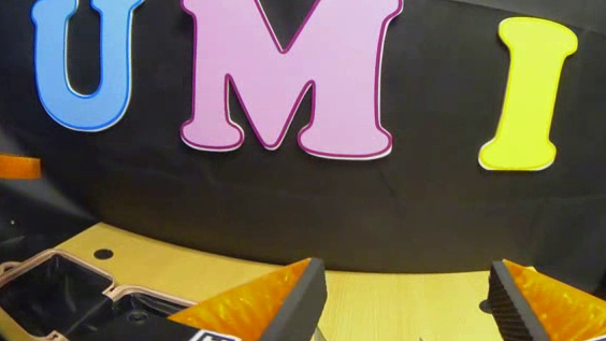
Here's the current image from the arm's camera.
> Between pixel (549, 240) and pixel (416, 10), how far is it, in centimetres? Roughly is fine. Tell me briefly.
Pixel (416, 10) and pixel (549, 240) are 60 centimetres apart.
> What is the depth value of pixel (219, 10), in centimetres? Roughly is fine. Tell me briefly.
The estimated depth of pixel (219, 10) from the camera is 48 centimetres.
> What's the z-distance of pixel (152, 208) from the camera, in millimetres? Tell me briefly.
Relative to the camera, pixel (152, 208) sits at a depth of 699 millimetres.
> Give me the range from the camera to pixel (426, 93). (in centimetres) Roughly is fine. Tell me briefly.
Pixel (426, 93) is at a depth of 49 centimetres.
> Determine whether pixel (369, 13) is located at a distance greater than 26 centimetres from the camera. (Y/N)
Y.
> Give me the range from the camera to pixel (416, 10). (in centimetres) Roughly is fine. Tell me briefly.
Pixel (416, 10) has a depth from the camera of 44 centimetres.
